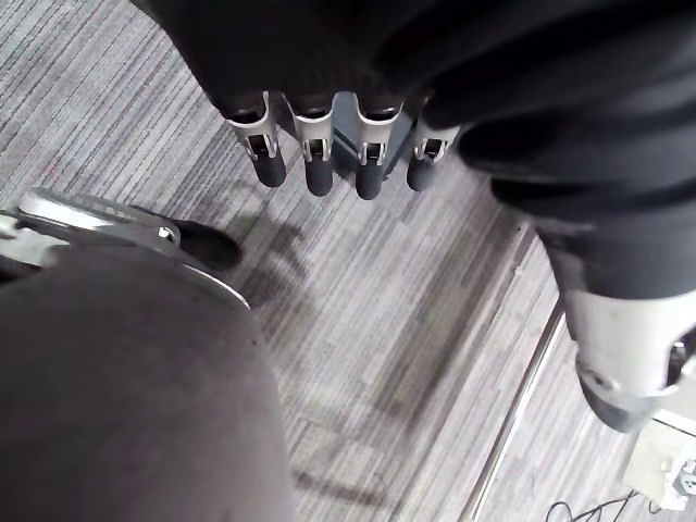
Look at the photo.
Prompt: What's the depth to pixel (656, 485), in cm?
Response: 113.8 centimetres

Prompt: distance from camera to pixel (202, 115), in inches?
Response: 22.4 inches

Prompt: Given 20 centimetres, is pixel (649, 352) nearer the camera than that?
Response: yes

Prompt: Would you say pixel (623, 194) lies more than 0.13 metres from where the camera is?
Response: no

